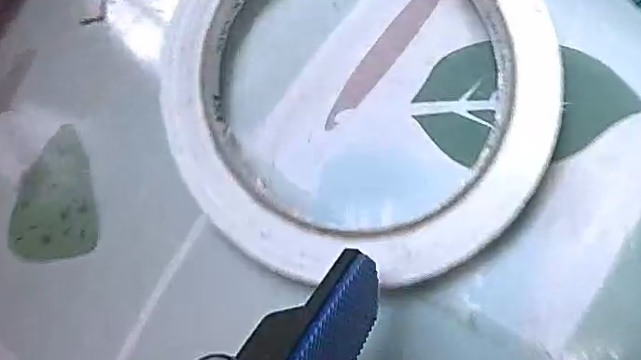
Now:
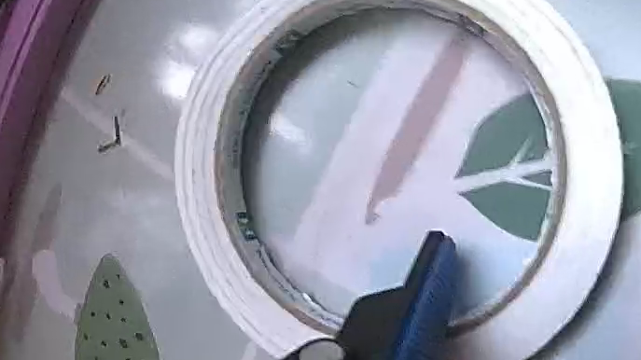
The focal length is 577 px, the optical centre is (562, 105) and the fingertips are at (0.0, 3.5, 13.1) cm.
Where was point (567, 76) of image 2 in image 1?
[527, 33]
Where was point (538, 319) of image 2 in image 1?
[465, 233]
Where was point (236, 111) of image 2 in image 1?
[231, 3]
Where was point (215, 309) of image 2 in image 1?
[174, 179]
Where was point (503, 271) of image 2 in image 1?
[439, 187]
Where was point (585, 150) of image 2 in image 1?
[531, 93]
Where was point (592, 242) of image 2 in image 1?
[521, 177]
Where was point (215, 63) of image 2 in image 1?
out of view
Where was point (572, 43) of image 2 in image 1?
[537, 6]
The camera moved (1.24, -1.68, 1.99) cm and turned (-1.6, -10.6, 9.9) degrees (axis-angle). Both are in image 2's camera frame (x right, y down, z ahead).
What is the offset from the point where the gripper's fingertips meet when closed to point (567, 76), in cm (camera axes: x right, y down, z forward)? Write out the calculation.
In image 1: (527, 33)
Lens distortion: small
Without the rotation = (527, 33) rotated by (1.6, 10.6, -9.9) degrees = (620, 14)
Disparity in y = 14 - 76 = -62 px
Pixels from centre = 14 - 105 = -91 px
Depth = (focal length * move down - pixels from centre * move ahead) / disparity = (577 * (-1.68) - (-91) * 1.99) / (-62) = (-969.36 - (-181.09)) / (-62) = -788.27 / (-62) = 12.7 cm
Right of the camera = (x - centre x) * depth / focal length = (567 - 562) * 12.7 / 577 = 0.1 cm
Down from the camera = (y - centre y) * depth / focal length = (76 - 105) * 12.7 / 577 = -0.6 cm
From the fingertips = (right, down, depth) - fingertips = (0.1, -0.6, 12.7) - (0.0, 3.5, 13.1) = (0.1, -4.1, -0.4) cm
Would the fingertips close on that exact spot? no
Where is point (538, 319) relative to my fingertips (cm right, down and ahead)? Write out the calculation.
In image 1: (465, 233)
Lens distortion: small
Without the rotation = (465, 233) rotated by (1.6, 10.6, -9.9) degrees = (594, 220)
Disparity in y = 220 - 319 = -99 px
Pixels from centre = 220 - 105 = 115 px
Depth = (focal length * move down - pixels from centre * move ahead) / disparity = (577 * (-1.68) - 115 * 1.99) / (-99) = (-969.36 - 228.85) / (-99) = -1198.21 / (-99) = 12.1 cm
Right of the camera: about -0.5 cm
Down from the camera: about 4.7 cm
From the fingertips = (right, down, depth) - fingertips = (-0.5, 4.7, 12.1) - (0.0, 3.5, 13.1) = (-0.5, 1.2, -1.0) cm
Would the fingertips close on that exact spot? yes
